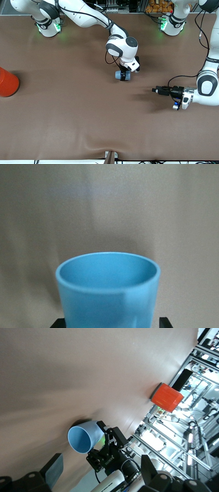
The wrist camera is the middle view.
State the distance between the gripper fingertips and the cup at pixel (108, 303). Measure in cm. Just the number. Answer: 7.0
